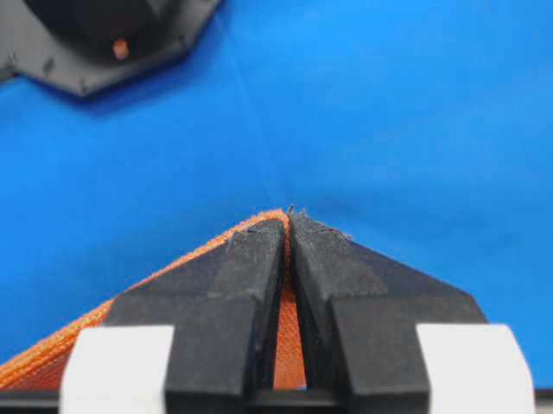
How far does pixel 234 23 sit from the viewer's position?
0.404m

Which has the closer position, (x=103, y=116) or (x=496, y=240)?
(x=496, y=240)

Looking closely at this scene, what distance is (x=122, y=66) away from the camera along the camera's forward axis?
373 millimetres

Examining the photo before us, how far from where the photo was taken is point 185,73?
396mm

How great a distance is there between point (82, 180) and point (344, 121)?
182 mm

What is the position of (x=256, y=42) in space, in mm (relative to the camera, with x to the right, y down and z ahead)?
(-7, -115, 392)

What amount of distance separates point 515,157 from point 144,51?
0.245 meters

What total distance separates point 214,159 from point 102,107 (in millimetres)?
104

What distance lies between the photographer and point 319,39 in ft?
1.245

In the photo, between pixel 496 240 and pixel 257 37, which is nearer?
pixel 496 240

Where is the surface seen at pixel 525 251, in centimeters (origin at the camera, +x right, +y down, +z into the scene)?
(13.6, 2.5, 28.8)

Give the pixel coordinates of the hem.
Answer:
(173,266)

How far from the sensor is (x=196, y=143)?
369 mm

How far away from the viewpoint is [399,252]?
0.304 meters

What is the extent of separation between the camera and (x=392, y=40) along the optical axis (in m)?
0.365

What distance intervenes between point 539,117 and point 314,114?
0.133 meters

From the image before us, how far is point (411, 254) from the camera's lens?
30.1 centimetres
